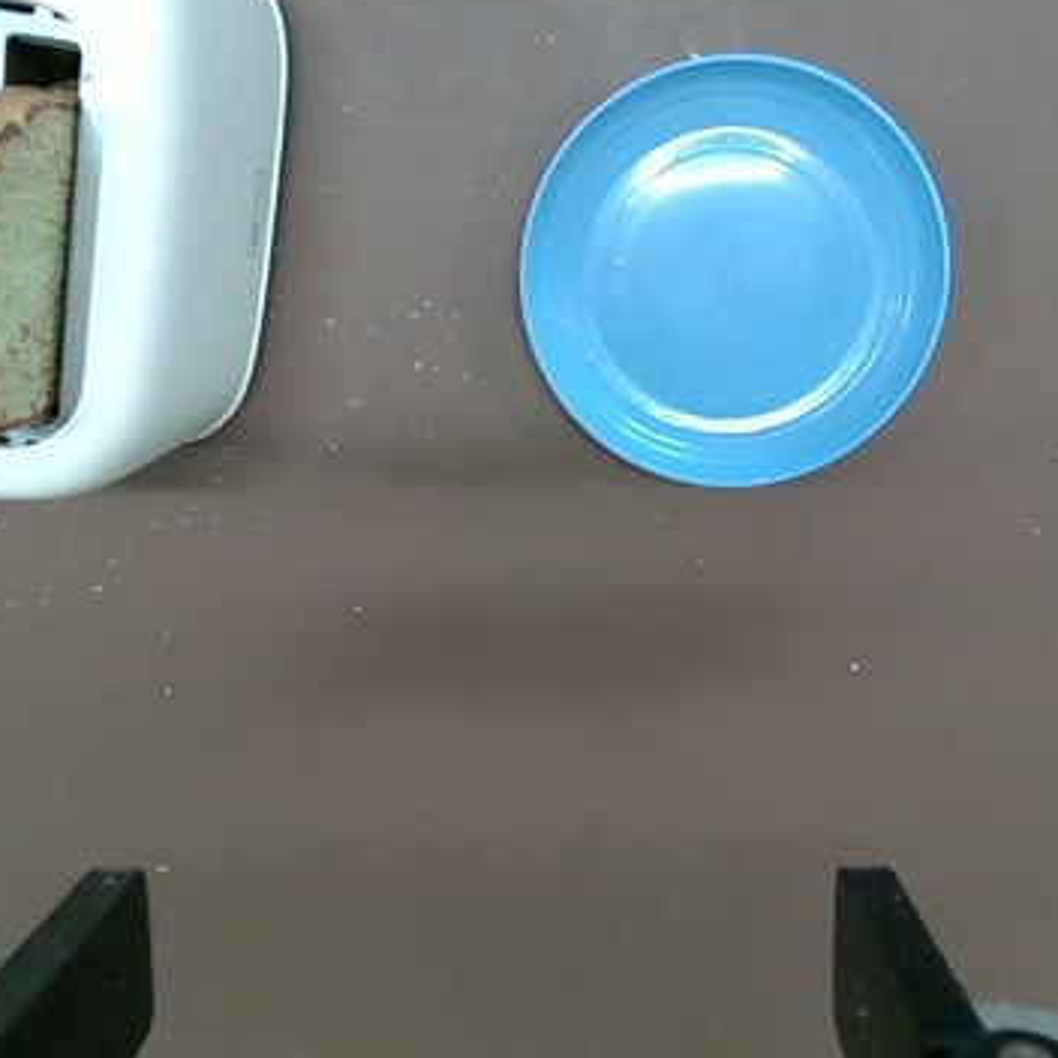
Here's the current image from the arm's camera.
### After the wrist spins the camera 360 degrees about its viewing axis, where does the blue plate at (734, 266) appear, right or left?
(a) right (b) left
a

### Does hugging the right side of the frame give more or less clearance from the blue plate at (734, 266) than hugging the left side?
(a) more (b) less
b

